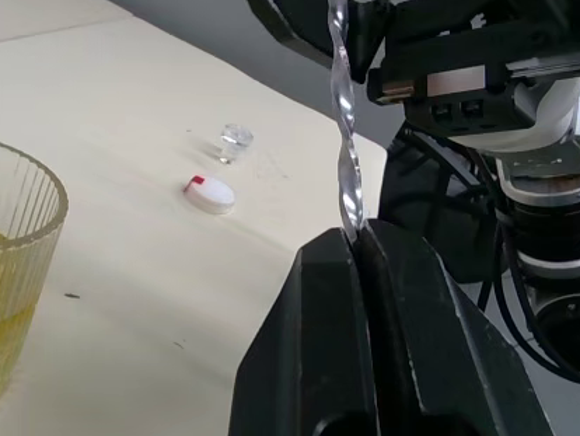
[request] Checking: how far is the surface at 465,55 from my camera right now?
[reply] about 16.1cm
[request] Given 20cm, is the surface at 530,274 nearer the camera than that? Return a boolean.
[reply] false
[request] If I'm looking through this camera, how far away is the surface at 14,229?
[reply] about 23.3cm
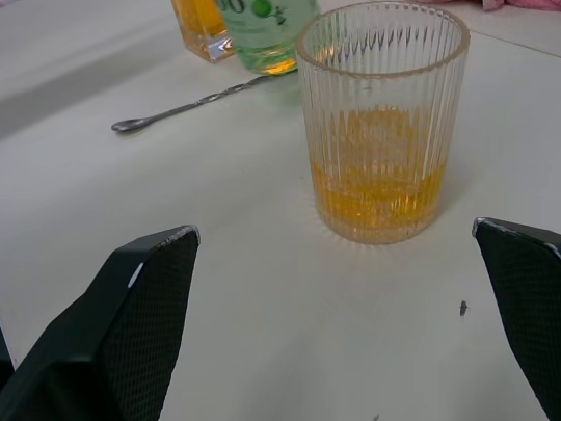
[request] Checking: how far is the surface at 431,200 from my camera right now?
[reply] about 19.5cm
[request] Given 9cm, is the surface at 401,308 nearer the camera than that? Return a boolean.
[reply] false
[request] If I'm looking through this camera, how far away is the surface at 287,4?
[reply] about 26.1cm
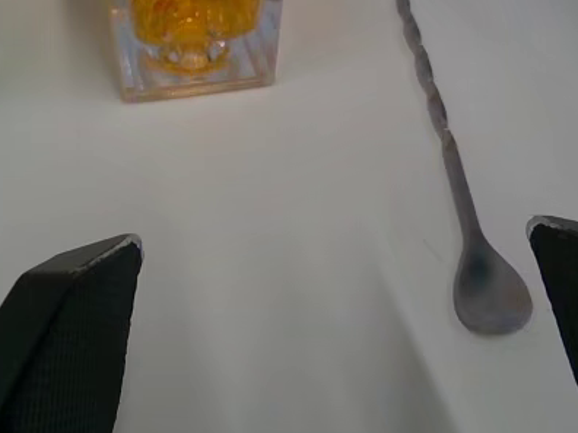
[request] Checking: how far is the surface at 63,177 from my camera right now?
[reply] about 17.2cm
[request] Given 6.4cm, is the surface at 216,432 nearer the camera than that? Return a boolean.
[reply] false
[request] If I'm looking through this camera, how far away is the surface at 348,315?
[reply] about 15.4cm
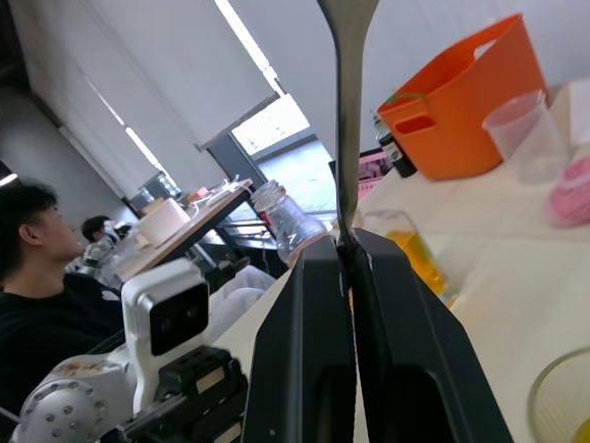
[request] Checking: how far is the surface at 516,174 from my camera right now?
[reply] about 49.5cm
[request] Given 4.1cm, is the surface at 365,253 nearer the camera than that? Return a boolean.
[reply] false
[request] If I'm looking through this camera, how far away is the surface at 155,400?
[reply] about 23.8cm
